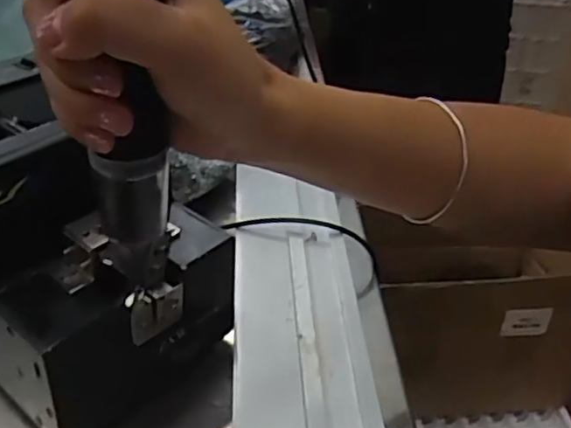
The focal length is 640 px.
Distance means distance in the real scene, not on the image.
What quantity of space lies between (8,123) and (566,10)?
6.102 feet

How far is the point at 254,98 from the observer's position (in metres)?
0.254

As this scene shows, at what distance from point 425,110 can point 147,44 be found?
6.40 inches

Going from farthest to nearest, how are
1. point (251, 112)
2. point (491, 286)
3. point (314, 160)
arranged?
1. point (491, 286)
2. point (314, 160)
3. point (251, 112)

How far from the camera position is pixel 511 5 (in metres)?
1.740

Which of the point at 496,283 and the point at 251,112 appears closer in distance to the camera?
the point at 251,112

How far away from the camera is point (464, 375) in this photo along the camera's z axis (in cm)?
83.5

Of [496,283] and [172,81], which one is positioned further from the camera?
[496,283]

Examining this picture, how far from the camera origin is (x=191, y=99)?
0.792 feet

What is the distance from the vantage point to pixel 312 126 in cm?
28.0

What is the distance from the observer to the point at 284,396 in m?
0.342

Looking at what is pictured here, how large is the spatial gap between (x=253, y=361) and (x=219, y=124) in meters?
0.160

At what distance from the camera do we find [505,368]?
32.92 inches

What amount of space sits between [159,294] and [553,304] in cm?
60.0

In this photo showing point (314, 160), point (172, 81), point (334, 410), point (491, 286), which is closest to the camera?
point (172, 81)

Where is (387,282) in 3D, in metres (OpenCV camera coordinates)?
(0.118, 0.079, 0.749)

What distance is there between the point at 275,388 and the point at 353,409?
4.2 cm

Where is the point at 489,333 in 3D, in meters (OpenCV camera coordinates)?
(0.249, 0.146, 0.803)

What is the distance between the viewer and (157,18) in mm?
218

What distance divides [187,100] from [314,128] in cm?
6.5

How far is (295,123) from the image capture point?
0.903 ft

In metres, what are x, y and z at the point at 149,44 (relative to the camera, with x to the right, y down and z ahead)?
(-0.047, -0.059, 0.219)

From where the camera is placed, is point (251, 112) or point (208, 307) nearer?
point (251, 112)
